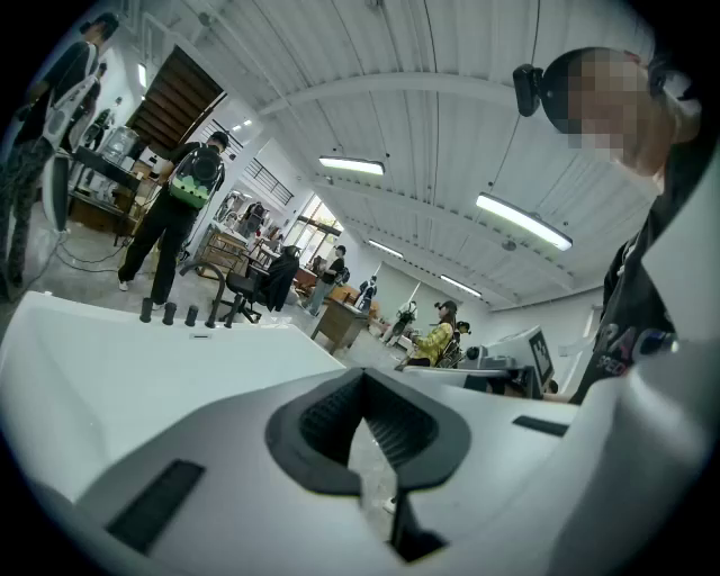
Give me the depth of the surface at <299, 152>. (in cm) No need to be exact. 258 cm
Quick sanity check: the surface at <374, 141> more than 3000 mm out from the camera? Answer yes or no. no
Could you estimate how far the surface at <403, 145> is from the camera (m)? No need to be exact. 1.66 m
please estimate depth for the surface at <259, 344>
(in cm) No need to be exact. 78 cm
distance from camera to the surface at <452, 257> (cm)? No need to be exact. 362 cm
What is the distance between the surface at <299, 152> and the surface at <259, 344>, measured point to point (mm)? 3374 mm
